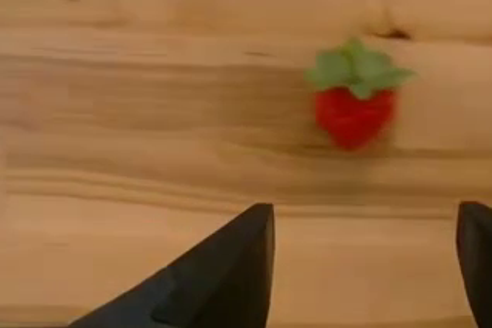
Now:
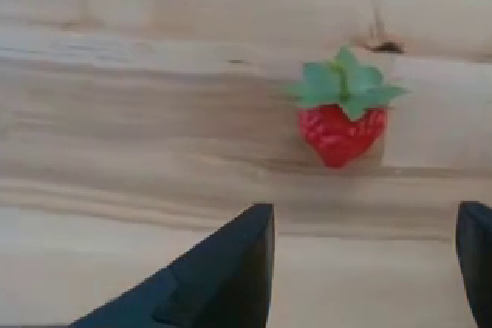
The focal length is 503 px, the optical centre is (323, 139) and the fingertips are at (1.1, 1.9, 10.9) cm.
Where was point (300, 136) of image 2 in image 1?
[316, 121]
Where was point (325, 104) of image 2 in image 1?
[337, 86]
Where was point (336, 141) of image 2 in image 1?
[348, 124]
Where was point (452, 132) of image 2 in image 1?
[461, 114]
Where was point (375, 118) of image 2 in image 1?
[384, 100]
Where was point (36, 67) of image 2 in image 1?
[74, 65]
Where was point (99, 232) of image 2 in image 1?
[133, 218]
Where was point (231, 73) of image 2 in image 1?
[251, 65]
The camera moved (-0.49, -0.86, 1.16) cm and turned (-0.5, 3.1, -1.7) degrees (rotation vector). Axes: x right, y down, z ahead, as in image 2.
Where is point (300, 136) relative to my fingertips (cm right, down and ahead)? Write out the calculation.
In image 1: (316, 121)
Lens distortion: small
Corrected for the turn = (316, 121) rotated by (0.5, -3.1, 1.7) degrees = (289, 116)
Shift in y = 116 - 136 = -20 px
Pixels from centre = 116 - 139 = -23 px
Depth = (focal length · move down - pixels from centre · move ahead) / shift = (503 · (-0.86) - (-23) · 1.16) / (-20) = (-432.58 - (-26.68)) / (-20) = -405.9 / (-20) = 20.3 cm
Right of the camera = (x - centre x) · depth / focal length = (300 - 323) · 20.3 / 503 = -0.9 cm
Down from the camera = (y - centre y) · depth / focal length = (136 - 139) · 20.3 / 503 = -0.1 cm
Offset = (right, down, depth) - fingertips = (-0.9, -0.1, 20.3) - (1.1, 1.9, 10.9) = (-2.0, -2.0, 9.4) cm
Between the fingers? no
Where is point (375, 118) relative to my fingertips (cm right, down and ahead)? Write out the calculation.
In image 1: (384, 100)
Lens distortion: small
Corrected for the turn = (384, 100) rotated by (0.5, -3.1, 1.7) degrees = (358, 97)
Shift in y = 97 - 118 = -21 px
Pixels from centre = 97 - 139 = -42 px
Depth = (focal length · move down - pixels from centre · move ahead) / shift = (503 · (-0.86) - (-42) · 1.16) / (-21) = (-432.58 - (-48.72)) / (-21) = -383.86 / (-21) = 18.3 cm
Right of the camera = (x - centre x) · depth / focal length = (375 - 323) · 18.3 / 503 = 1.9 cm
Down from the camera = (y - centre y) · depth / focal length = (118 - 139) · 18.3 / 503 = -0.8 cm
Offset = (right, down, depth) - fingertips = (1.9, -0.8, 18.3) - (1.1, 1.9, 10.9) = (0.8, -2.7, 7.4) cm
Between the fingers? no
